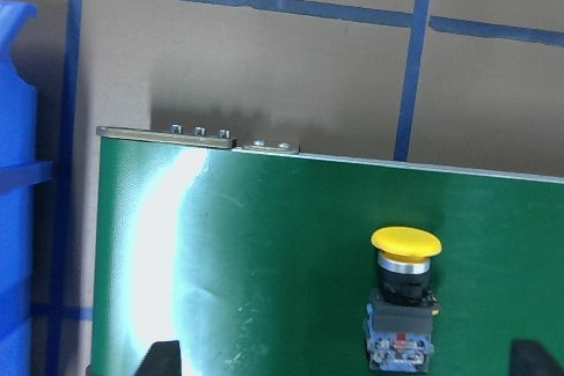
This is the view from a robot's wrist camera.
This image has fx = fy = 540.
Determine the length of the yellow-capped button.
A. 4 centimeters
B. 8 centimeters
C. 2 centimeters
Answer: A. 4 centimeters
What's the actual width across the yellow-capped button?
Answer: 2 centimeters.
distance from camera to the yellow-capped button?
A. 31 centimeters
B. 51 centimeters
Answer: A. 31 centimeters
